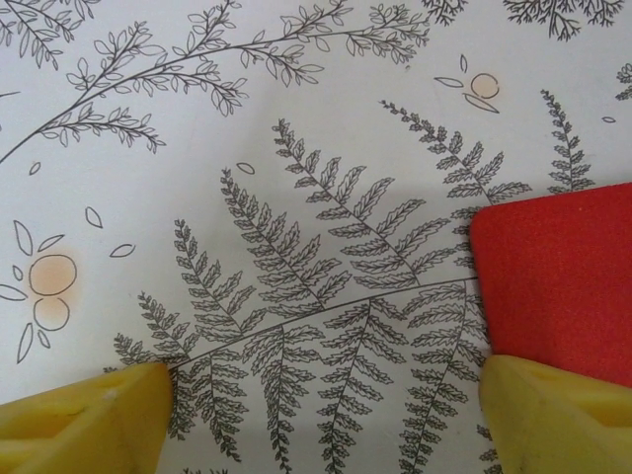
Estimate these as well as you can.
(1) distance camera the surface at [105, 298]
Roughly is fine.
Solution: Approximately 10 centimeters.
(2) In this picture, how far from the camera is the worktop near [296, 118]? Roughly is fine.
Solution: Approximately 10 centimeters.
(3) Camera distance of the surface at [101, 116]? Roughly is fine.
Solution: Approximately 11 centimeters.
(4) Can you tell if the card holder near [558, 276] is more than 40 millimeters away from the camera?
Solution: Yes.
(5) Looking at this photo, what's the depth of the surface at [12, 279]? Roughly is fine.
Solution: Approximately 10 centimeters.
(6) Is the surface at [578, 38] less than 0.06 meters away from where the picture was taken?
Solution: No.
